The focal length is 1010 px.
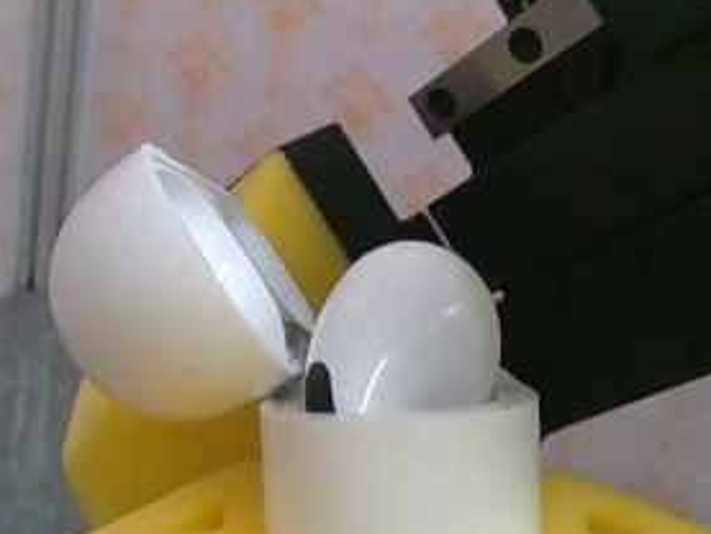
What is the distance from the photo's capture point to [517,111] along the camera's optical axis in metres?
0.162

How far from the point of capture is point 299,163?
15.1cm

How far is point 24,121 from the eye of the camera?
2.809 feet

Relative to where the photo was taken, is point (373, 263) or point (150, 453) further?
point (150, 453)

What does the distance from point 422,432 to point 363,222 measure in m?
0.091

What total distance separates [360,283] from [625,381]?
91 millimetres

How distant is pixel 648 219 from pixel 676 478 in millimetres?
652

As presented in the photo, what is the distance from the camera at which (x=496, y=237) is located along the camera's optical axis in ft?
0.531

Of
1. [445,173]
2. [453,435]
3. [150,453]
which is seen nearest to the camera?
[453,435]

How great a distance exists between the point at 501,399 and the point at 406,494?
11mm

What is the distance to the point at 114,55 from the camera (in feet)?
2.756

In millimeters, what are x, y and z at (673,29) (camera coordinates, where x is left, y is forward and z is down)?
(-42, 130, -31)

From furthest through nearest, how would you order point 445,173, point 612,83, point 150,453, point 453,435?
point 445,173 → point 612,83 → point 150,453 → point 453,435

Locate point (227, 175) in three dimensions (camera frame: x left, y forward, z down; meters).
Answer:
(0.105, 0.829, -0.075)

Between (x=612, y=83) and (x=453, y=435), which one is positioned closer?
(x=453, y=435)

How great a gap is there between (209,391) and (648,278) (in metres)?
0.089

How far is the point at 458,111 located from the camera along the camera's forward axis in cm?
16.7

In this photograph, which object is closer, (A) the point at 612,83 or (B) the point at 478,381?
(B) the point at 478,381

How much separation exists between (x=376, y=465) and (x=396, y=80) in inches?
27.48

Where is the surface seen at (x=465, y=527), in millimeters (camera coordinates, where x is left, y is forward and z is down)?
(-7, 69, 17)

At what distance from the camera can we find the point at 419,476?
0.068m

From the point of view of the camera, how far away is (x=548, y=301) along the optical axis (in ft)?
0.522

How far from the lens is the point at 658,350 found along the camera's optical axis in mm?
151
